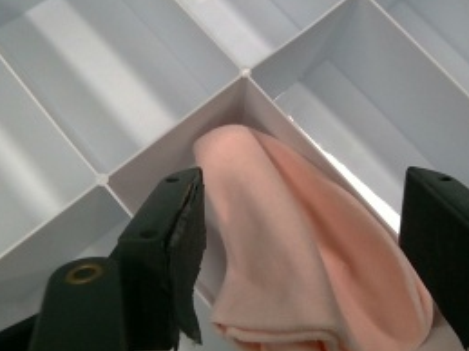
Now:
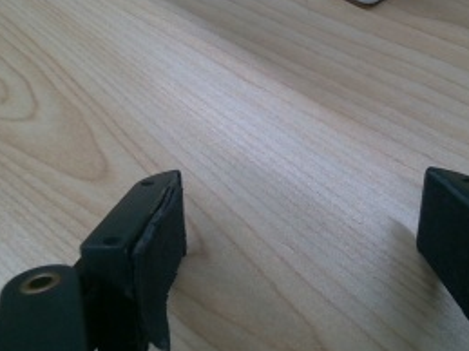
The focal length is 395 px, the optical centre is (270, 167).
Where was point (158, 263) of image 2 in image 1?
on the gripper
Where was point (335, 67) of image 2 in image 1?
out of view
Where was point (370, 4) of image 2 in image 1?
out of view
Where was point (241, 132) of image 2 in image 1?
out of view
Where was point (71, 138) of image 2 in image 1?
out of view
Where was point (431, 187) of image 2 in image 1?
on the gripper
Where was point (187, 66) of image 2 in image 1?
out of view
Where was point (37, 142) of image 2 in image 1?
out of view
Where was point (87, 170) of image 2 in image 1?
out of view
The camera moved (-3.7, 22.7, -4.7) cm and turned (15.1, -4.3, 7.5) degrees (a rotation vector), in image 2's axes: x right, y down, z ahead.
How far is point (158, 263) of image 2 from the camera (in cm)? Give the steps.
In image 1: it moves with the camera, so can't triangulate
Estimated depth ≈ 7.2 cm
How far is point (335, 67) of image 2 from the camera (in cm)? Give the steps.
In image 1: out of view, so can't triangulate
Estimated depth ≈ 13.9 cm
